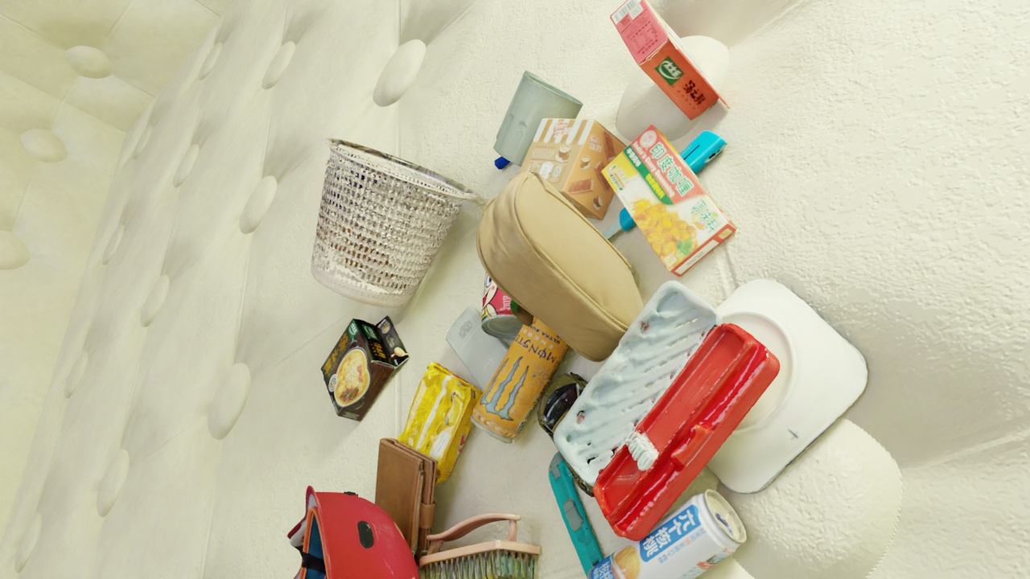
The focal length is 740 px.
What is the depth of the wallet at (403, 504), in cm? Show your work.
Edges: (422, 454), (416, 560)
Actual size ≈ 12.7 cm
Apparent size = sqrt((422 - 416)^2 + (560 - 454)^2) = 106 px
Distance = focal length * actual size / apparent size = 740 * 12.7 / 106 = 88.7 cm
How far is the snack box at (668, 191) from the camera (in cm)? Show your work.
Edges: (625, 147), (708, 253)
Actual size ≈ 14.2 cm
Apparent size = sqrt((708 - 625)^2 + (253 - 147)^2) = 135 px
Distance = focal length * actual size / apparent size = 740 * 14.2 / 135 = 77.8 cm
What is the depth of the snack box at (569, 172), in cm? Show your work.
Edges: (525, 155), (613, 195)
Actual size ≈ 11.6 cm
Apparent size = sqrt((613 - 525)^2 + (195 - 155)^2) = 97 px
Distance = focal length * actual size / apparent size = 740 * 11.6 / 97 = 88.5 cm
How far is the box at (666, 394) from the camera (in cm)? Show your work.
Edges: (748, 331), (603, 516)
Actual size ≈ 20.9 cm
Apparent size = sqrt((748 - 603)^2 + (516 - 331)^2) = 235 px
Distance = focal length * actual size / apparent size = 740 * 20.9 / 235 = 65.8 cm
